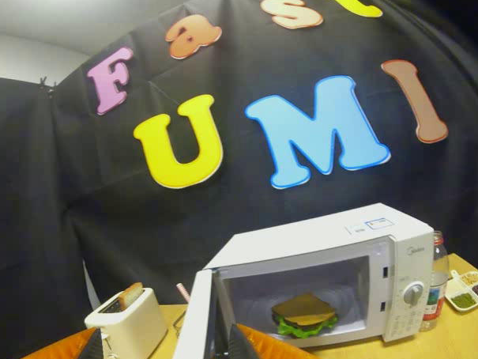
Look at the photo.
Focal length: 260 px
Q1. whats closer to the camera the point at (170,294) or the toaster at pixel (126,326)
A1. The toaster at pixel (126,326)

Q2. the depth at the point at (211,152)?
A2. 0.792 metres

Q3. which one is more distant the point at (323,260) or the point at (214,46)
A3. The point at (214,46)

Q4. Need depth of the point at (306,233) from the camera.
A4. 0.509 metres

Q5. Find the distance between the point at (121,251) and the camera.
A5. 0.861 metres

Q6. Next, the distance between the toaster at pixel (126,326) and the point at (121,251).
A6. 0.498 metres

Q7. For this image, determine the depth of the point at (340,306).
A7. 0.448 metres

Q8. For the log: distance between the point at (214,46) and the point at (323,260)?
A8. 0.823 metres

